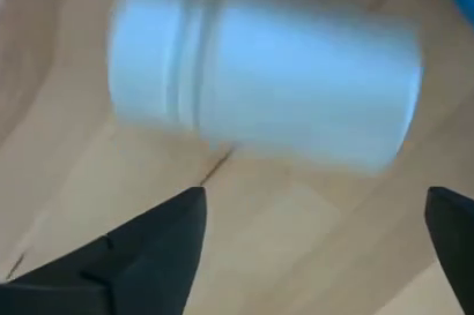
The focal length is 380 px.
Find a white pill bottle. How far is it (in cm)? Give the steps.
Position in the image: (264, 83)
Edge pixels: (110, 42), (416, 102)
Apparent span = √((416 − 110)² + (102 − 42)²) = 312 px
Real span ≈ 6.6 cm
Distance from the camera = focal length × real span ÷ apparent span = 380 × 6.6 ÷ 312 = 8.0 cm
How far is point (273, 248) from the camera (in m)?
0.146
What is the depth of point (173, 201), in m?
0.093
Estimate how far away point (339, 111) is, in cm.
8.3
